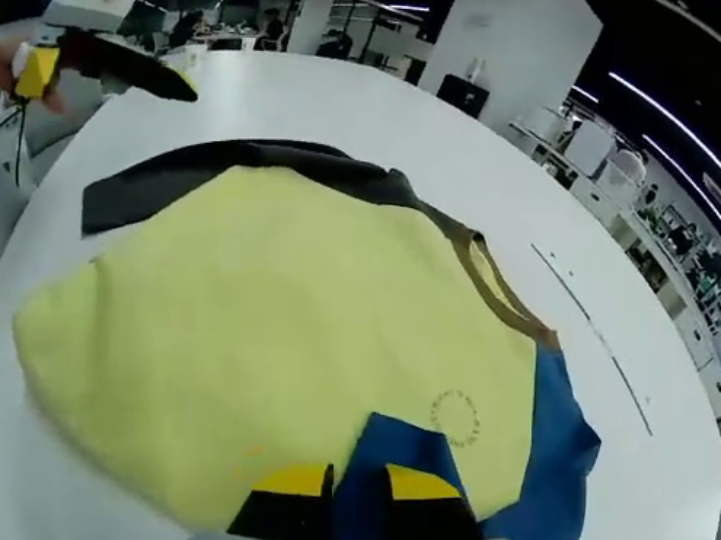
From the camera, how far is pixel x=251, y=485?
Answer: 9.2 centimetres.
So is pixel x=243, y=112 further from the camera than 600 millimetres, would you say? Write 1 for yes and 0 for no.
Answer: 0
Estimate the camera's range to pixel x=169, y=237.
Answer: 15.6 centimetres.
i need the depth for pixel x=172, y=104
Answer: 38.5 centimetres.
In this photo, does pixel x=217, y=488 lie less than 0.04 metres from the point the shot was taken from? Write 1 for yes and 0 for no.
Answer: 0
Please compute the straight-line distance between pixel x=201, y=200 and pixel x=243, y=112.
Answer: 28.4 centimetres.
